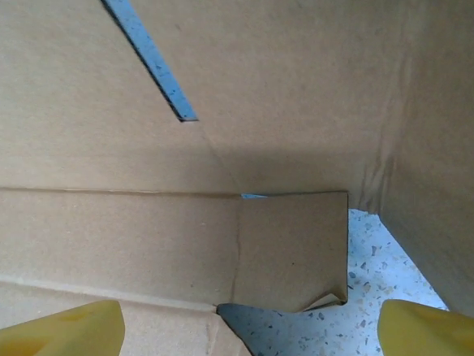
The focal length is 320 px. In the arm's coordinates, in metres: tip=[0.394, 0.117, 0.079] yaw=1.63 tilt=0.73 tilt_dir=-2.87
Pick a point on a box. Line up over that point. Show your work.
Box: at (144, 184)
Going straight down, the gripper lands at: (273, 302)
Error right in the image ≈ -0.065 m
Error up in the image ≈ 0.059 m
Image right, in the arm's axes = (cos(yaw), sin(yaw)) = (cos(1.63), sin(1.63)) = (-0.059, 0.998)
Image up, in the arm's axes = (-sin(yaw), cos(yaw)) = (-0.998, -0.059)
Move = error right · image right + error up · image up = -0.065 · (-0.059, 0.998) + 0.059 · (-0.998, -0.059) = (-0.055, -0.068) m
Goal = tip + move = (0.394, 0.117) + (-0.055, -0.068) = (0.339, 0.049) m
Distance to move = √((-0.055)² + (-0.068)²) = 0.087 m
Lined up to begin with (within 0.02 m)? 0.087 ≥ 0.02, so no
